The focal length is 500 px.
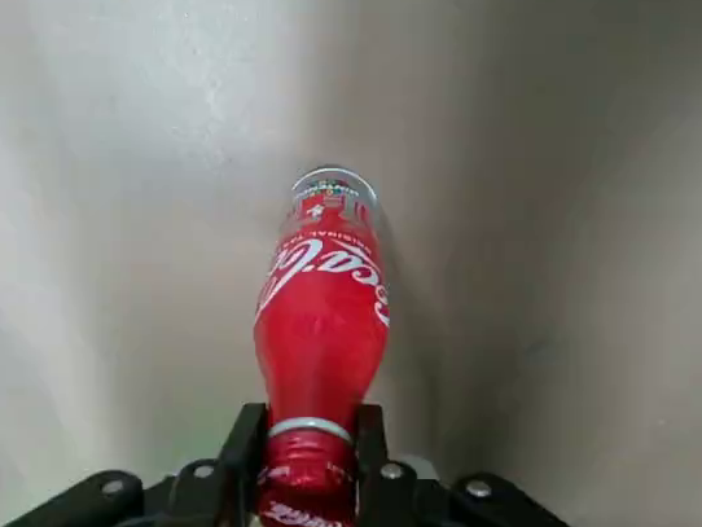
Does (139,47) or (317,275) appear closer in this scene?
(317,275)

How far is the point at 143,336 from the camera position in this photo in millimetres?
343

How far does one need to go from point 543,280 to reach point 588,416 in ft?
0.41

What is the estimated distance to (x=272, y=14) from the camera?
0.24 m

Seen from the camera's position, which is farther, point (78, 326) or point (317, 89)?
point (78, 326)

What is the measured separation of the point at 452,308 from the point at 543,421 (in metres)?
0.12

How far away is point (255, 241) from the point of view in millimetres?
300

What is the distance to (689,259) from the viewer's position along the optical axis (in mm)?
290

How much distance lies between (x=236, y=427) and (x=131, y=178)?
20.2 centimetres

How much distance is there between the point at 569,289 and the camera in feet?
1.00

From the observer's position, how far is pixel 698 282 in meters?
0.30

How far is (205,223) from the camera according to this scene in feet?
0.97

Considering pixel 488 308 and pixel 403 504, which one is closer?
pixel 403 504

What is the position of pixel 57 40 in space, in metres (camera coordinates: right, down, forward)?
(-0.148, -0.112, 0.248)

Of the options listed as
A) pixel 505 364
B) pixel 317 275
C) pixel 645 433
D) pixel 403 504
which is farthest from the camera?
pixel 645 433

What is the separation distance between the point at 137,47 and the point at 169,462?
324 mm

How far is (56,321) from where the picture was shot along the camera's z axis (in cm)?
34.2

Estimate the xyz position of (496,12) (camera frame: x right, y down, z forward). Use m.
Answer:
(0.067, -0.115, 0.232)

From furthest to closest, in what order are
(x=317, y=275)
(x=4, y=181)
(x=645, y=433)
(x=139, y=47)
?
(x=645, y=433), (x=4, y=181), (x=139, y=47), (x=317, y=275)

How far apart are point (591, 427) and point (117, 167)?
0.36 metres

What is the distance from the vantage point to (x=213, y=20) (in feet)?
0.79

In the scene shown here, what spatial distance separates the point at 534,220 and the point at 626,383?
14.6 centimetres

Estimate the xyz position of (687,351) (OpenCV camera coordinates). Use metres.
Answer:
(0.215, 0.056, 0.323)
